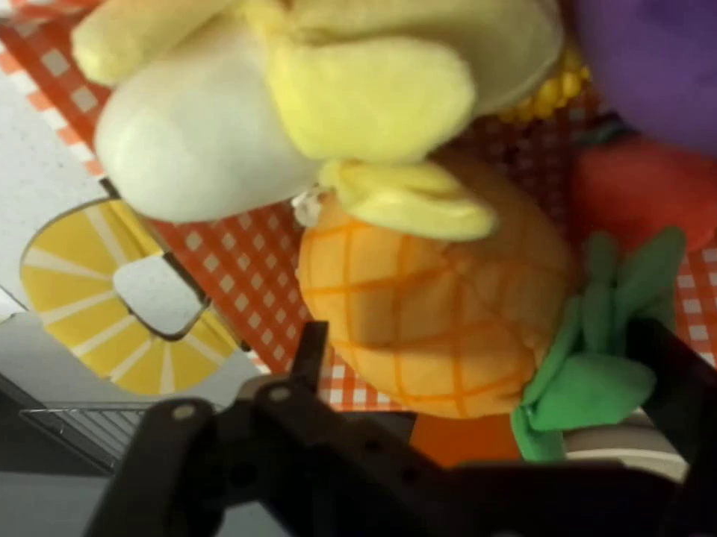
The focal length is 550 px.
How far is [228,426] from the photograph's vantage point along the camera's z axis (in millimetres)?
113

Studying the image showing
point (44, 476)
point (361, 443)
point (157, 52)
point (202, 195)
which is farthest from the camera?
point (44, 476)

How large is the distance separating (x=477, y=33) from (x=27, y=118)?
0.23 meters

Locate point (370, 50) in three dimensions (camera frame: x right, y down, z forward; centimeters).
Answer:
(0.3, -4.7, 11.8)

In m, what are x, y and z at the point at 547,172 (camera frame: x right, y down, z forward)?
(0.074, -0.037, 0.212)

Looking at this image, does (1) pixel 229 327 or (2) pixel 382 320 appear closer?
(2) pixel 382 320

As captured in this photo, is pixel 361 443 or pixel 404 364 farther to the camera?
pixel 404 364

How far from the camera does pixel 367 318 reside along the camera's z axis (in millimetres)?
156

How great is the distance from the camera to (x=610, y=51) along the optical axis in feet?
0.47

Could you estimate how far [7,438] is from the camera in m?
0.60

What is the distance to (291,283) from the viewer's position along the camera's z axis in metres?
0.21

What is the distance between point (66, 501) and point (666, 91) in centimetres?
75.7

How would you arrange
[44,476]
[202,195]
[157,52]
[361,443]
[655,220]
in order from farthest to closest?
[44,476] → [655,220] → [202,195] → [157,52] → [361,443]

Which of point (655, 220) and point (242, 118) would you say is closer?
point (242, 118)

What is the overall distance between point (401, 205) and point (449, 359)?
0.05 m

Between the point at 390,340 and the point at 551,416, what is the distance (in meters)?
0.05

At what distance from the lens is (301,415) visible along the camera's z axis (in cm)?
10.8

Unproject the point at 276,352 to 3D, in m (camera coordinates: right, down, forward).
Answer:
(-0.030, 0.031, 0.201)

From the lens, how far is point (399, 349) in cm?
15.6

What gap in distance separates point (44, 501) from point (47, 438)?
16.5cm

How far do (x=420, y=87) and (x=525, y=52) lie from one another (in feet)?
0.13

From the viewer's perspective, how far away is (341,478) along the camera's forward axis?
8.9 cm

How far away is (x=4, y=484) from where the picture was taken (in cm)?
69.9
